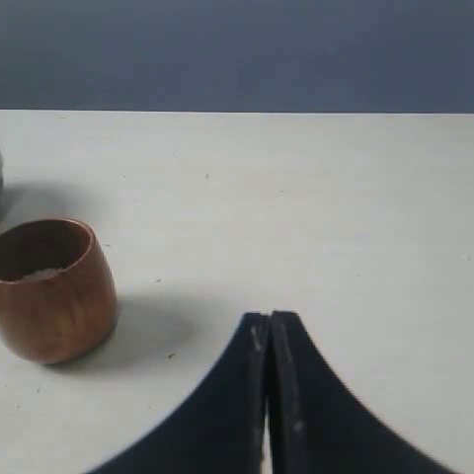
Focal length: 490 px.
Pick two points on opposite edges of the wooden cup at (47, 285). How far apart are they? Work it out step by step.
True size ≈ 9.4 cm
Opposite edges: (30, 221), (68, 360)
Size in the image = √((68 − 30)² + (360 − 221)²) = 144 px
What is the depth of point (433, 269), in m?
0.401
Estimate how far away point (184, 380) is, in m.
0.311
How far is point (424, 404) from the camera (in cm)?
29.8
